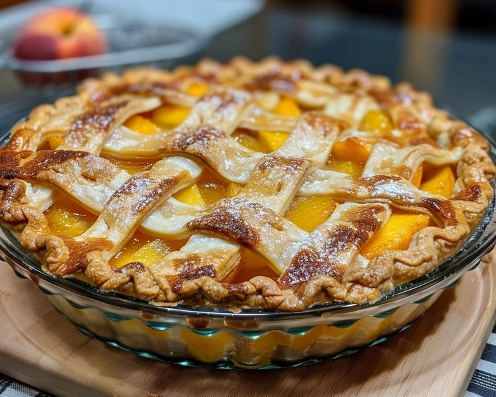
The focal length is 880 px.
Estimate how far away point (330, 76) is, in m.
0.630
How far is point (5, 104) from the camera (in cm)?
69.7
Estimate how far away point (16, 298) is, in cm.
48.7
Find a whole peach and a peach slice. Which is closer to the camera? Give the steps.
Whole peach: at (59, 36), depth ≈ 75.2 cm
Peach slice: at (395, 233), depth ≈ 45.8 cm
Comparison: 45.8 < 75.2
Closer: peach slice
